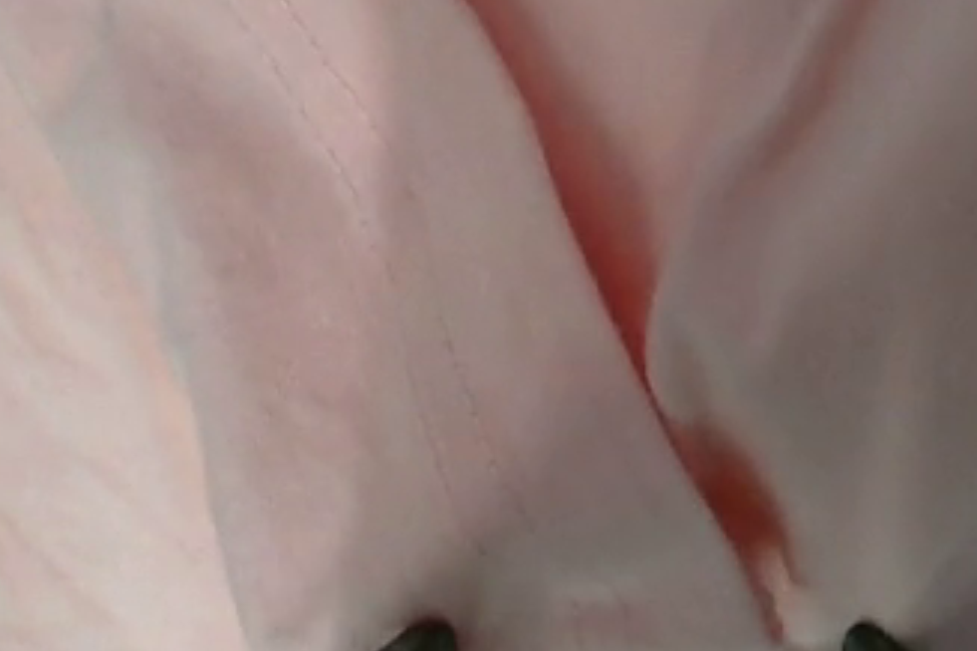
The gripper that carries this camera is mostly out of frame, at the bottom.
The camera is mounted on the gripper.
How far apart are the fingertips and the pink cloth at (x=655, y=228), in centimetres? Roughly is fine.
5 centimetres
